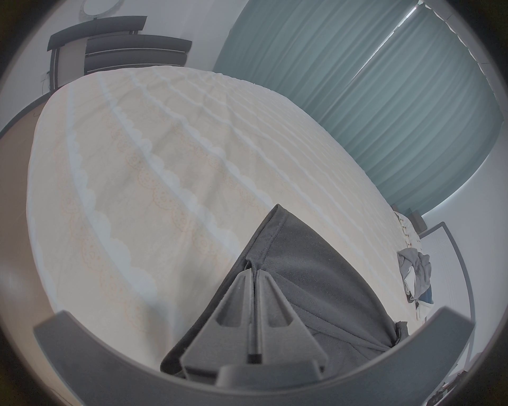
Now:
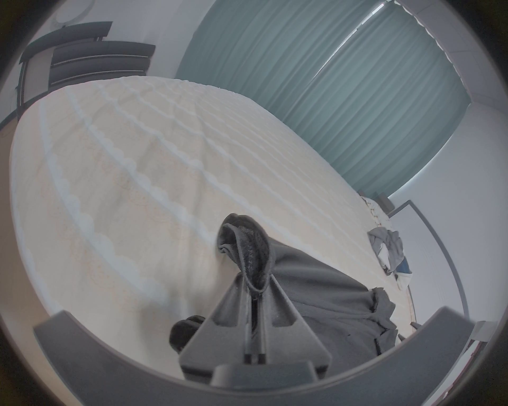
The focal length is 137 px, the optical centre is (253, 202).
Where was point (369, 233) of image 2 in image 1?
[399, 253]
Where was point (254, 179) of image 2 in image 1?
[282, 176]
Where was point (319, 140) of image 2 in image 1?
[355, 146]
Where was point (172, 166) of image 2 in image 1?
[192, 151]
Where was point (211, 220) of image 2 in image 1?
[224, 215]
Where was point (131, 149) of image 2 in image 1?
[151, 131]
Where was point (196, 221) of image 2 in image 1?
[207, 214]
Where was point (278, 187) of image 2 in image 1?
[308, 188]
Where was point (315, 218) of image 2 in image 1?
[345, 228]
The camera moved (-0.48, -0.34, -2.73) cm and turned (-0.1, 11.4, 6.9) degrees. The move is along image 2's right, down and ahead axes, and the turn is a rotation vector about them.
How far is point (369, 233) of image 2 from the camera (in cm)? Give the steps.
In image 1: (399, 253)
Lens distortion: too large to triangulate
Depth ≈ 53.9 cm
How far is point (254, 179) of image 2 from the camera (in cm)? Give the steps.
In image 1: (282, 176)
Lens distortion: small
Without the rotation = (282, 176) rotated by (0.1, -11.4, -6.9) degrees = (251, 175)
Shift in y = 175 − 179 = -4 px, too small to triangulate
Depth ≈ 25.8 cm
